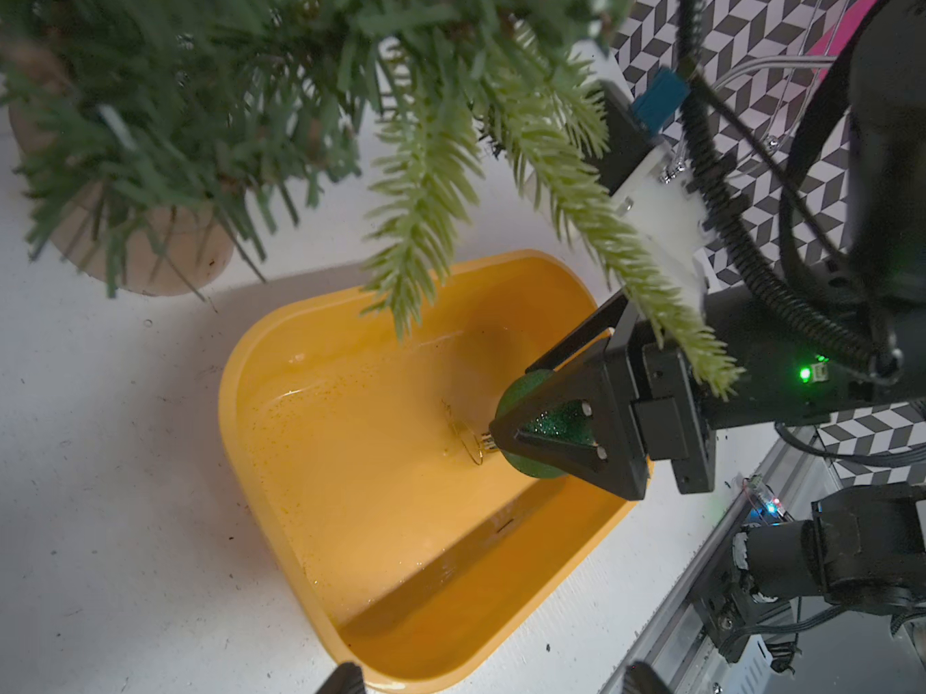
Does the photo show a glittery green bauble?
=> yes
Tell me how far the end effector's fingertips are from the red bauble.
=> This image doesn't seem to have a red bauble in it.
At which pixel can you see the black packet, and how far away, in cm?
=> No black packet in view, so I can't say.
